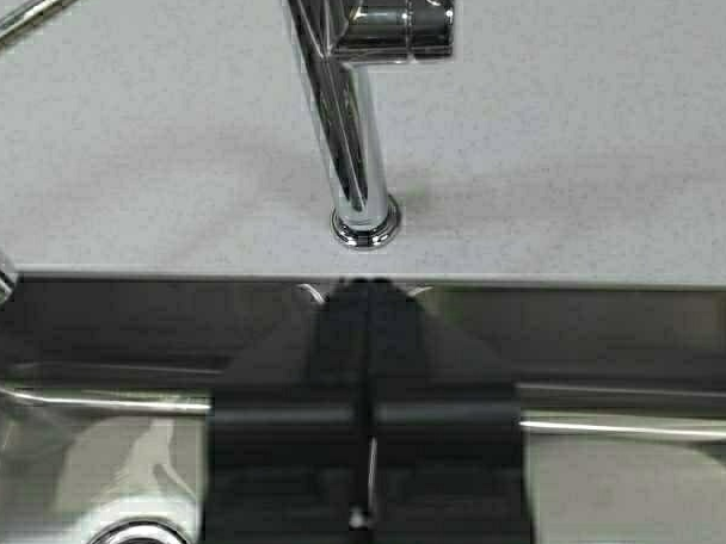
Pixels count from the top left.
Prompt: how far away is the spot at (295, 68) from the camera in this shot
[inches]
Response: Approx. 26.1 inches.

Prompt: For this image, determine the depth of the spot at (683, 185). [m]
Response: Approx. 0.545 metres.

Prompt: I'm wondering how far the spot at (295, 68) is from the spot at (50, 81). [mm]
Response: Approx. 226 millimetres.

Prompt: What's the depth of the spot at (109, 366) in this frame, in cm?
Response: Approx. 72.5 centimetres.

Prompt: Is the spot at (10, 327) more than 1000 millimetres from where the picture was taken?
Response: No.

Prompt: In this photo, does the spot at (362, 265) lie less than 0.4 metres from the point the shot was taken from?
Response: No.

